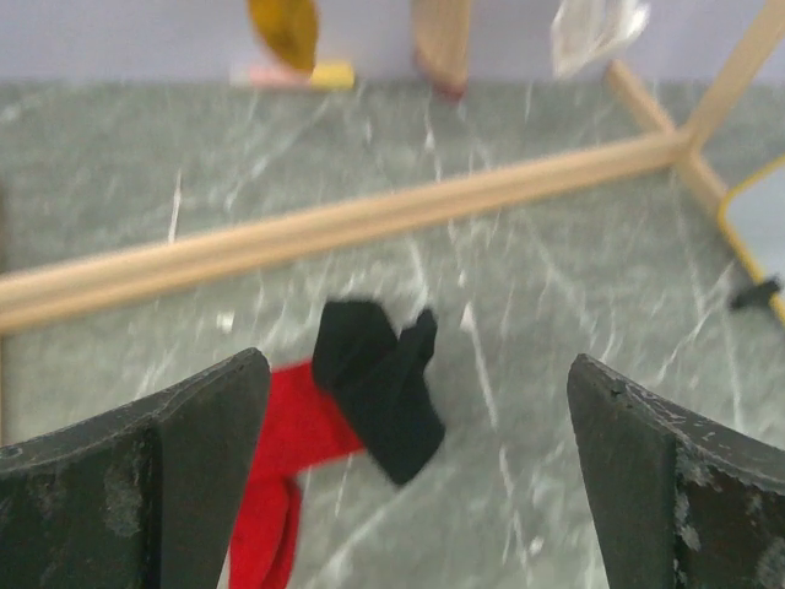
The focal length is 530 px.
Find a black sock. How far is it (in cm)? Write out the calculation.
Location: (368, 362)
Edges: (371, 301), (383, 470)
Span in pixels = √((383 - 371)² + (470 - 301)²) = 169 px
True span ≈ 10.2 cm
Distance from the camera = focal length · true span / span in pixels = 530 · 10.2 / 169 = 32.0 cm
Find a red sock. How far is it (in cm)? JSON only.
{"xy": [307, 436], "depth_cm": 32.8}
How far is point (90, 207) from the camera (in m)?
0.418
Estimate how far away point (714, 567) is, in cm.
7.1
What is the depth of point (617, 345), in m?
0.414
